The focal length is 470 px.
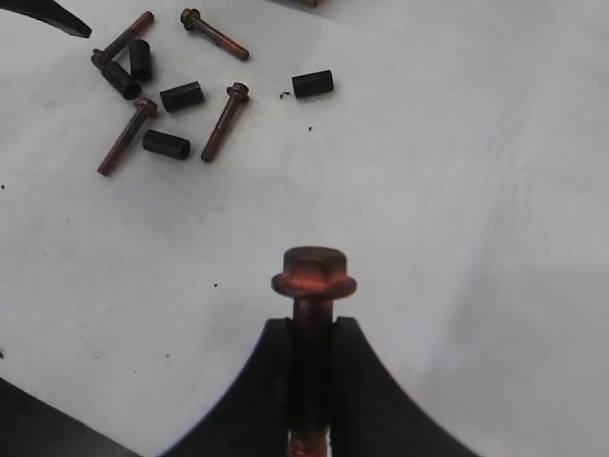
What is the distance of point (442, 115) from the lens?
0.39 metres

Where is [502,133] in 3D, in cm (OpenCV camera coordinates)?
(16.0, -6.2, 38.6)

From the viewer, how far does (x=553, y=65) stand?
1.336 ft

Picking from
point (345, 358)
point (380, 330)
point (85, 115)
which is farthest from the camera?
point (85, 115)

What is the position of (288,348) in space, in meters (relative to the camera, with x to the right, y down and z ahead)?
(-0.004, 0.027, 0.090)

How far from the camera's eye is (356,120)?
1.302ft

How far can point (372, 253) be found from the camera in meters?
0.35

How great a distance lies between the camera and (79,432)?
315 mm

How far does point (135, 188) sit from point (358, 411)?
0.35m

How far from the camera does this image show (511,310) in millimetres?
334

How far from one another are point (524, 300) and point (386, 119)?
0.585 ft

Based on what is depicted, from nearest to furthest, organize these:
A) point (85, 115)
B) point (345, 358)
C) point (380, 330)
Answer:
point (345, 358)
point (380, 330)
point (85, 115)

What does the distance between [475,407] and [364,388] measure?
10.89 inches

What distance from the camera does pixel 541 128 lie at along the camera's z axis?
1.266 ft

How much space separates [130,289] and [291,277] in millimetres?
288

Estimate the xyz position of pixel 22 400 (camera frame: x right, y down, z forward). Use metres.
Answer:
(-0.199, 0.133, 0.322)

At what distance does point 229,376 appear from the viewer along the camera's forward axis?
0.33 metres

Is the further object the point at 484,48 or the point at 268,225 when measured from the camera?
the point at 484,48

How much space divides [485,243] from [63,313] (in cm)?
32.2

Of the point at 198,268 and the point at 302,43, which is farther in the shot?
the point at 302,43

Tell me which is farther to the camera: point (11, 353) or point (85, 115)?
point (85, 115)

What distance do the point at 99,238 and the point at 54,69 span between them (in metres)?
0.18

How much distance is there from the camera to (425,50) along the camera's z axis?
0.42 metres
